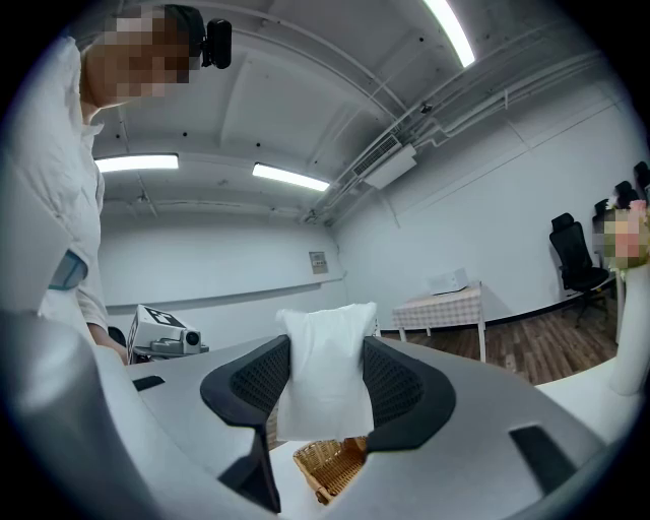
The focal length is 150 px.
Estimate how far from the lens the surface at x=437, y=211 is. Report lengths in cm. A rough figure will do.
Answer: 214 centimetres
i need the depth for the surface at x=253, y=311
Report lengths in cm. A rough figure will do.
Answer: 264 centimetres
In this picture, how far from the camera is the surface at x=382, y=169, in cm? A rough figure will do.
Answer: 219 centimetres
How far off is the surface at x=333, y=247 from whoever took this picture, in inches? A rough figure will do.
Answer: 164 inches
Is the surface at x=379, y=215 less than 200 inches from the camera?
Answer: Yes
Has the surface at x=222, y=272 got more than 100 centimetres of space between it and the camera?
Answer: Yes
